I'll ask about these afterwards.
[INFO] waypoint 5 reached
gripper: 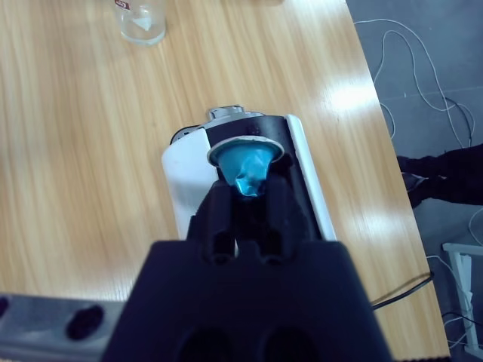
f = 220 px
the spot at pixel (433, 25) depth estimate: 1.70 meters.
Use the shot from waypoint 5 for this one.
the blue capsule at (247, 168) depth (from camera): 0.10 meters.
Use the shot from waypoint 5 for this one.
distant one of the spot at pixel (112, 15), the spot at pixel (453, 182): The spot at pixel (453, 182).
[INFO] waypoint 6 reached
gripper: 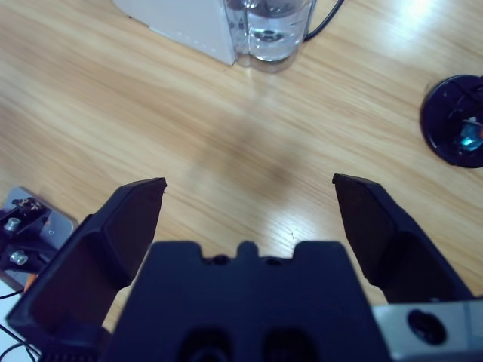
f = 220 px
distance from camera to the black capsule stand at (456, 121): 0.24 meters.
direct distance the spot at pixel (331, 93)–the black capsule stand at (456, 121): 0.14 meters.
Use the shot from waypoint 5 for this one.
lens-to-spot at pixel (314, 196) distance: 0.14 meters.
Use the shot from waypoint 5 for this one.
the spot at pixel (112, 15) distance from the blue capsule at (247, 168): 0.39 meters.
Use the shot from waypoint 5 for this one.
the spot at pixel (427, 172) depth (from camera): 1.21 meters.
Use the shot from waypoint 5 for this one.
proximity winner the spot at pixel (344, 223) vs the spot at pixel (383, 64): The spot at pixel (344, 223).
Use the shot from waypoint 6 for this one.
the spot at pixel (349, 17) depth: 0.27 meters.
